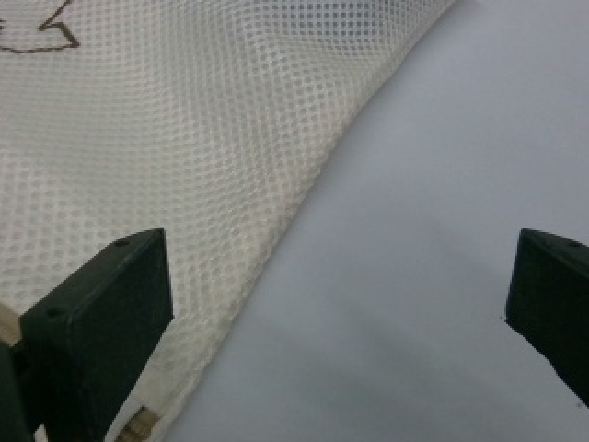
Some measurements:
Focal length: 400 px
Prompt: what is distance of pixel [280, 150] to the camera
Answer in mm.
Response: 149 mm

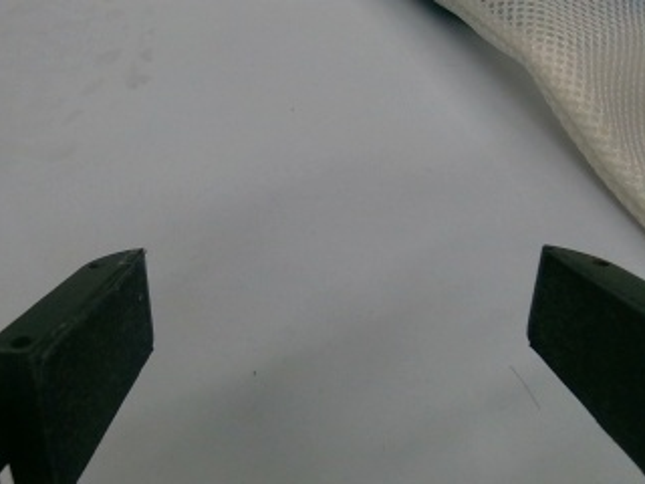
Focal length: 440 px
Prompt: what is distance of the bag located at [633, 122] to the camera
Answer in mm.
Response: 181 mm

